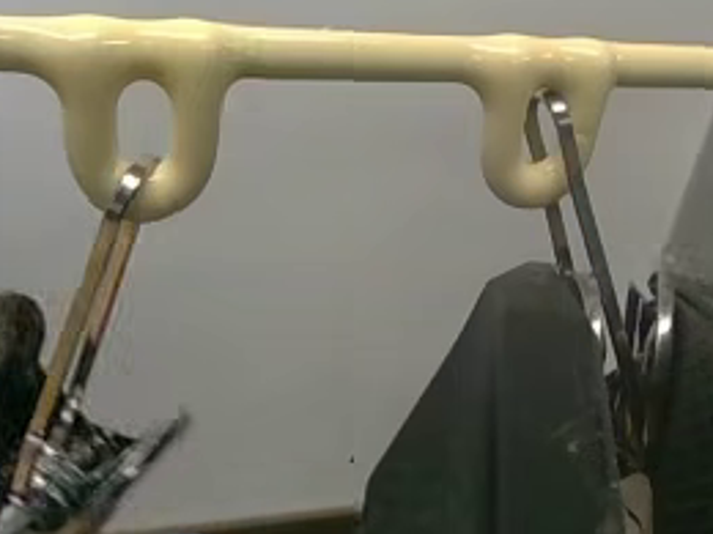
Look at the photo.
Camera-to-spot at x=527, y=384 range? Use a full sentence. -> The spot at x=527, y=384 appears at a camera distance of 7.6 cm.
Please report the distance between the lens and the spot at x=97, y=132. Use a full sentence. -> From the look of it, the spot at x=97, y=132 is 11.8 cm from the camera.
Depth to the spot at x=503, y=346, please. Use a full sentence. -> The distance between the lens and the spot at x=503, y=346 is 8.1 cm.
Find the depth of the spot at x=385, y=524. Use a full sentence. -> Relative to the camera, the spot at x=385, y=524 sits at a depth of 6.9 cm.
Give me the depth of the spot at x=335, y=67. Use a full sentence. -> The range from the camera to the spot at x=335, y=67 is 12.0 cm.
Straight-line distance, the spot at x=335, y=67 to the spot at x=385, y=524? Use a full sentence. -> The distance separating the spot at x=335, y=67 and the spot at x=385, y=524 is roughly 6.4 cm.
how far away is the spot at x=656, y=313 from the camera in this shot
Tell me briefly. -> The spot at x=656, y=313 sits 9.0 cm from the camera.
